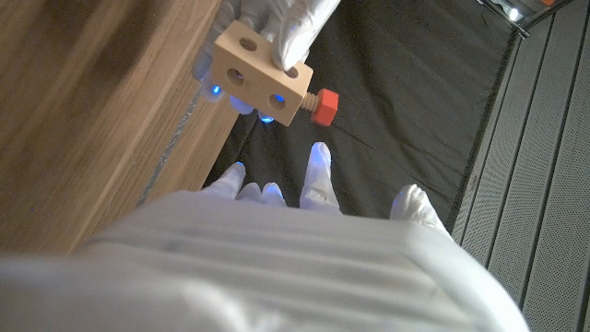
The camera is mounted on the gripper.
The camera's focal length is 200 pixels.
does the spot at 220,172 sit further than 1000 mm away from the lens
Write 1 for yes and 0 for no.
0
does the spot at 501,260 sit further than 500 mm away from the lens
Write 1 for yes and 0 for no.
1
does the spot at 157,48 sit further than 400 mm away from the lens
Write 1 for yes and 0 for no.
0
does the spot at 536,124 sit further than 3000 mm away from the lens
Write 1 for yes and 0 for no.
0
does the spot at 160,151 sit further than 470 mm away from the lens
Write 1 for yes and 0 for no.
0
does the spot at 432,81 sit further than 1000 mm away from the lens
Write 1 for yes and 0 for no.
0
